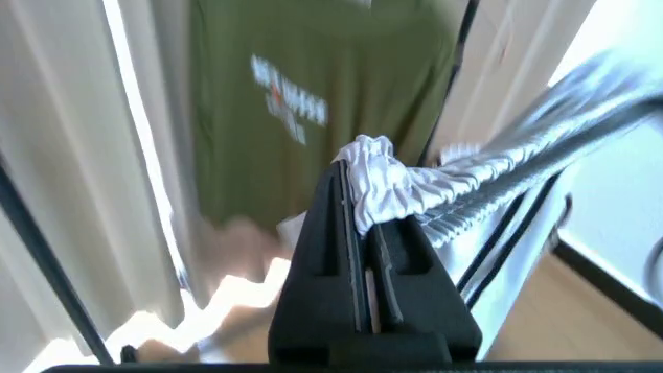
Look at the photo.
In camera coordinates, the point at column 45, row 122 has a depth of 54.7 centimeters.
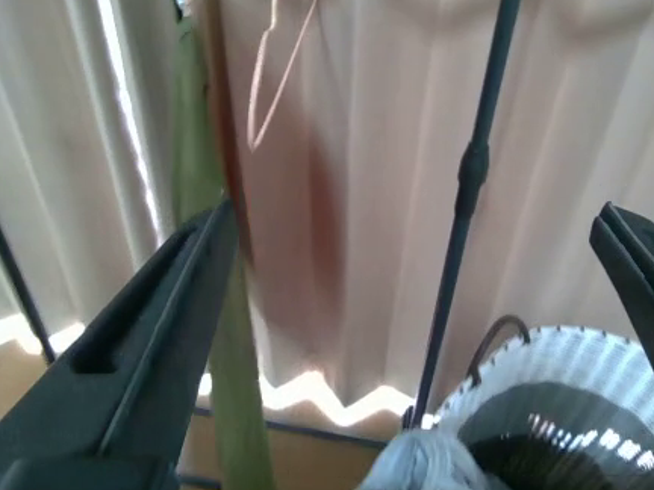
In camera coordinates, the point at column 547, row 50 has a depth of 65.2 centimeters.
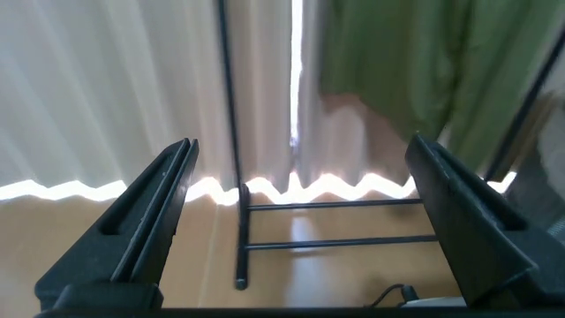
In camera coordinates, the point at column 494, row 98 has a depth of 46.7 centimeters.
